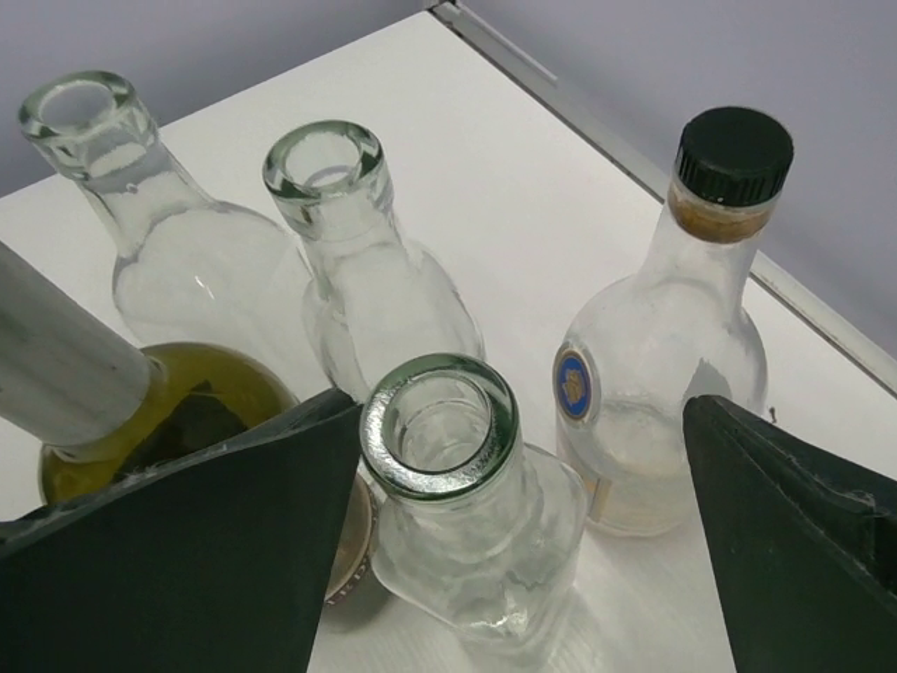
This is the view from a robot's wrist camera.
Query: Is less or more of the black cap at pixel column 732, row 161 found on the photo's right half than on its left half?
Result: more
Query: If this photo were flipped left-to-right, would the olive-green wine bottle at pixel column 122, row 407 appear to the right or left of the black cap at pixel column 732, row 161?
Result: right
